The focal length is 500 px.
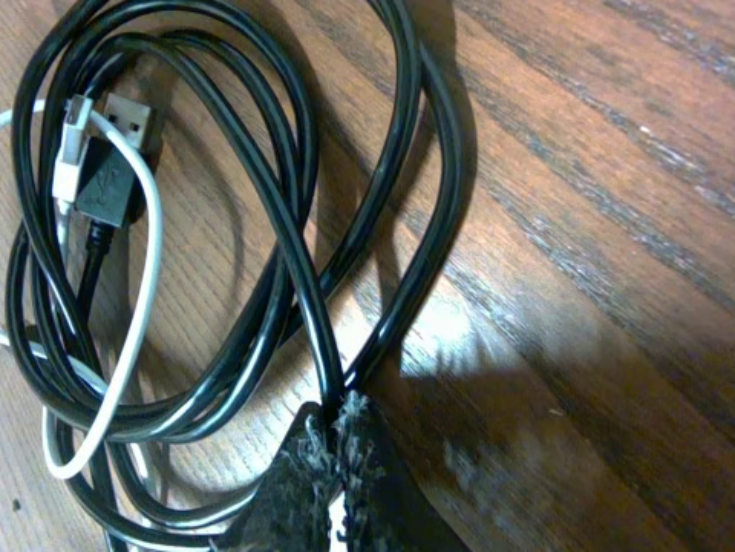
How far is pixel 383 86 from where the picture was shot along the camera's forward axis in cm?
9.5

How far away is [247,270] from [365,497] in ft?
0.21

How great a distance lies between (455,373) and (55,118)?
0.12 metres

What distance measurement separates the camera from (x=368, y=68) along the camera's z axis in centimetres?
9.7

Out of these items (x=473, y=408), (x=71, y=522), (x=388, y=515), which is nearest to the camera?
(x=388, y=515)

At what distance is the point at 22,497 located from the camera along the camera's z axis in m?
0.17

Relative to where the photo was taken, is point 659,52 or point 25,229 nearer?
point 659,52

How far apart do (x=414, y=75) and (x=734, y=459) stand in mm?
75

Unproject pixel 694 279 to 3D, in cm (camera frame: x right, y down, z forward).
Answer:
(4.5, 0.1, 7.2)

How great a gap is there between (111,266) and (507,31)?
11.8cm

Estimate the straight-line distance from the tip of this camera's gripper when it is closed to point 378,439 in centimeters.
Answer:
2.2

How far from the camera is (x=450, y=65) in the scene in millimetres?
89

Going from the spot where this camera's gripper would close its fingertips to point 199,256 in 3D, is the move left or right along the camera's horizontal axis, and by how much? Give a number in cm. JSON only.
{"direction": "left", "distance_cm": 3.4}

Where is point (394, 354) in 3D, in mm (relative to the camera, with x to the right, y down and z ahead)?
(5, 15, 95)

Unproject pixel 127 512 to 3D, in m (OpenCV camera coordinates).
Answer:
(-0.067, 0.066, 0.134)

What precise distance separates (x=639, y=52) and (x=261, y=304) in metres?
0.07

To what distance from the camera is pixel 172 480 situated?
0.412ft

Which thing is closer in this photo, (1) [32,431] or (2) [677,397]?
(2) [677,397]

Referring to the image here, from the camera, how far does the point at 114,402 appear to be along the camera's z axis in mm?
105

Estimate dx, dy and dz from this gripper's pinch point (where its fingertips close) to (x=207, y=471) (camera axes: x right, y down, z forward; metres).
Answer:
(-0.032, 0.014, 0.025)

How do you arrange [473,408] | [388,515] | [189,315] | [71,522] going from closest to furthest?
[388,515], [473,408], [189,315], [71,522]

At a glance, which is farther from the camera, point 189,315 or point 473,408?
point 189,315

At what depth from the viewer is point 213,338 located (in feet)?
0.39

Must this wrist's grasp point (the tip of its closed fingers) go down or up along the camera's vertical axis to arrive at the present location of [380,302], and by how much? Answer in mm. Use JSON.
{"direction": "up", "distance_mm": 29}

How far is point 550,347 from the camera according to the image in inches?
3.20

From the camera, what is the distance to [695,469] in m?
0.07

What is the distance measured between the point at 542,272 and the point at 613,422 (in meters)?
0.03
